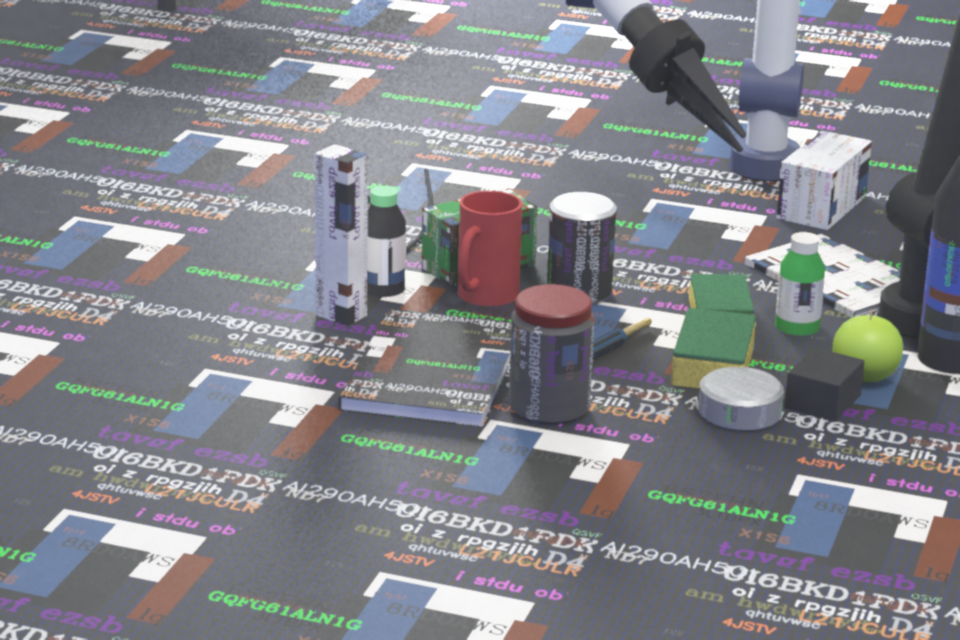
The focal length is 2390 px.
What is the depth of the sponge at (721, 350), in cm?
251.6
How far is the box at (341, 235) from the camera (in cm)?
267.5
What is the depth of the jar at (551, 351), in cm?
240.7
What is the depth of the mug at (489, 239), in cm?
270.4
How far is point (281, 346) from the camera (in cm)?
256.0
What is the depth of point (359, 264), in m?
2.595
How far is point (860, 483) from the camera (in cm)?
231.8
